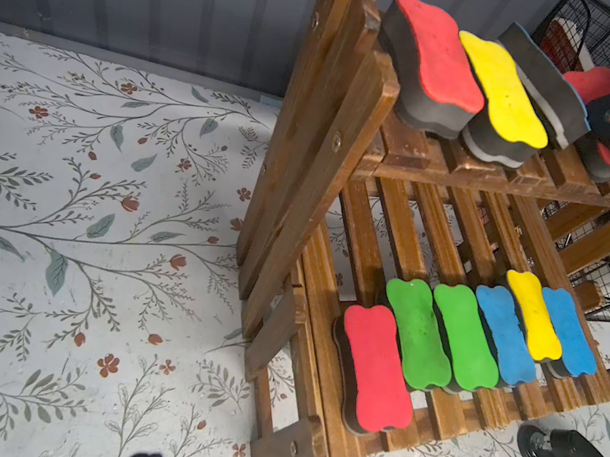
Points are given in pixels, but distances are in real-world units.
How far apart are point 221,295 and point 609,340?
57.9 centimetres

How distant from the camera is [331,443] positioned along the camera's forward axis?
21.7 centimetres

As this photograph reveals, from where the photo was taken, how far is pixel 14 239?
0.365m

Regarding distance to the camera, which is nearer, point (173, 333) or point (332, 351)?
point (332, 351)

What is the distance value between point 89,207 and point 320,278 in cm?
26.1

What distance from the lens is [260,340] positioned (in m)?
0.309

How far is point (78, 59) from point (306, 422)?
0.460m

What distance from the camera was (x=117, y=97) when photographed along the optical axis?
1.540 feet

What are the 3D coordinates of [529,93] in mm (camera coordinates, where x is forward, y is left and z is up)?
(198, -118, 66)

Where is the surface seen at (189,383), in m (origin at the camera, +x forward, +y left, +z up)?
(0.349, 0.099, -0.129)

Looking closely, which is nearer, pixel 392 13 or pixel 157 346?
pixel 392 13

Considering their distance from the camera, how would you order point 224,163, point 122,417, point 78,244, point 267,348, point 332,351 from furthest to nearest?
point 224,163 > point 78,244 > point 122,417 > point 267,348 > point 332,351

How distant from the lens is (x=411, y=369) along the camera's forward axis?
0.231 meters

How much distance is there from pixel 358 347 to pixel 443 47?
0.154 metres

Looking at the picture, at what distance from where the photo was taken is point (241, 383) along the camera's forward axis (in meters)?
0.362

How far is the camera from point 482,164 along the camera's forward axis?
0.614 ft

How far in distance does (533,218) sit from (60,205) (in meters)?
0.454

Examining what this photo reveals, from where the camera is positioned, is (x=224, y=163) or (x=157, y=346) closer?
(x=157, y=346)

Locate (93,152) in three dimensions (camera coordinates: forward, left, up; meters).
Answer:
(0.428, 0.213, 0.071)

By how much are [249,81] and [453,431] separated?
19.28 inches

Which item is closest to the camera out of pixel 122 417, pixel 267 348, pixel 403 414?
pixel 403 414

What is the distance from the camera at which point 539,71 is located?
0.651ft

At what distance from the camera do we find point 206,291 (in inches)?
15.52
